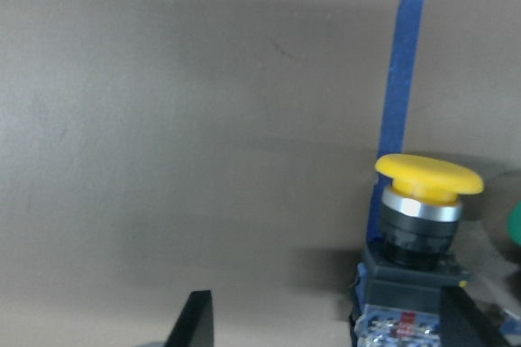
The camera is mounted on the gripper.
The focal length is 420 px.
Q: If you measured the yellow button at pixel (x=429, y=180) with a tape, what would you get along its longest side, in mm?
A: 38
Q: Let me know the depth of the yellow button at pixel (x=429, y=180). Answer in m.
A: 0.148
